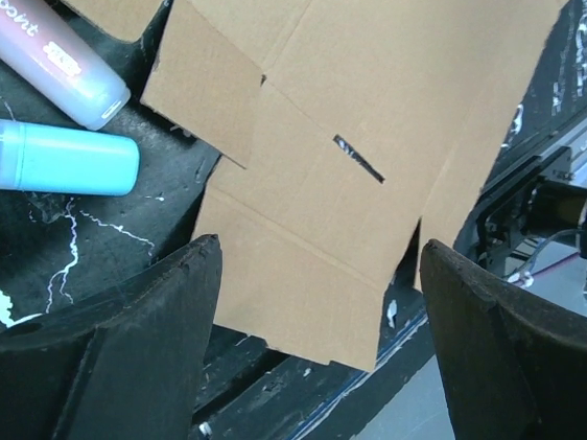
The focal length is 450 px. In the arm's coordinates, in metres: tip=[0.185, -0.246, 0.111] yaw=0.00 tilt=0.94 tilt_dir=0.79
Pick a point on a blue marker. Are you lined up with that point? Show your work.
Blue marker: pixel (27, 153)
Where the gripper would land, going straight down: (183, 193)
Offset right in the picture ≈ -0.063 m
Offset up in the picture ≈ 0.029 m
Picture right, in the arm's axes = (cos(yaw), sin(yaw)) = (cos(0.00), sin(0.00)) = (1.000, 0.000)
Picture up, in the arm's axes = (-sin(yaw), cos(yaw)) = (0.000, 1.000)
Move = offset right · picture right + offset up · picture up = -0.063 · (1.000, 0.000) + 0.029 · (0.000, 1.000) = (-0.063, 0.029) m
New position = tip + move = (0.185, -0.246) + (-0.063, 0.029) = (0.122, -0.217) m
Length of the move = √((-0.063)² + 0.029²) = 0.069 m
Lined up (within 0.02 m)? 0.069 ≥ 0.02, so no
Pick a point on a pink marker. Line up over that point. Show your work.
Pink marker: pixel (27, 27)
Where the gripper would land, going straight down: (183, 193)
Offset right in the picture ≈ -0.057 m
Offset up in the picture ≈ 0.070 m
Picture right, in the arm's axes = (cos(yaw), sin(yaw)) = (cos(0.00), sin(0.00)) = (1.000, 0.000)
Picture up, in the arm's axes = (-sin(yaw), cos(yaw)) = (0.000, 1.000)
Move = offset right · picture right + offset up · picture up = -0.057 · (1.000, 0.000) + 0.070 · (0.000, 1.000) = (-0.057, 0.070) m
New position = tip + move = (0.185, -0.246) + (-0.057, 0.070) = (0.128, -0.176) m
Length of the move = √((-0.057)² + 0.070²) = 0.090 m
Already lined up (within 0.02 m)? 0.090 ≥ 0.02, so no
